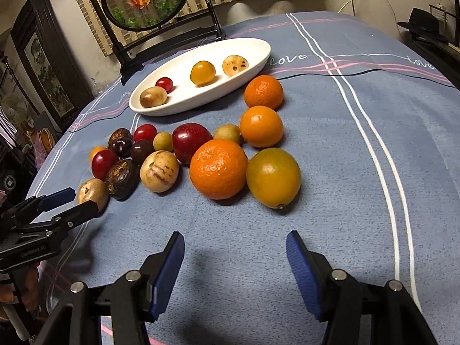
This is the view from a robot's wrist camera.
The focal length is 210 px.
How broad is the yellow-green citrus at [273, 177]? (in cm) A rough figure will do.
approximately 4 cm
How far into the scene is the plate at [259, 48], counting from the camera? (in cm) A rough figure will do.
approximately 30 cm
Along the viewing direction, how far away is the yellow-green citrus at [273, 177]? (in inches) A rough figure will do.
approximately 5 in
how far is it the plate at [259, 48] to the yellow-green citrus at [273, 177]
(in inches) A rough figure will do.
approximately 11 in
